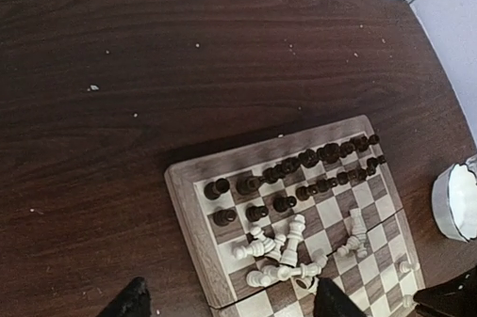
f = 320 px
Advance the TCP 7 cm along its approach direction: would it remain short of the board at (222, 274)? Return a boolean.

True

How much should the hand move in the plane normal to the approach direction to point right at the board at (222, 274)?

Left by 0.9 cm, then down by 14.8 cm

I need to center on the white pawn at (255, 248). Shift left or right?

Right

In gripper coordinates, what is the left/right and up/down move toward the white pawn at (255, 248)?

Right by 2.1 cm, then down by 12.9 cm

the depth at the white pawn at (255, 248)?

Approximately 28.1 cm

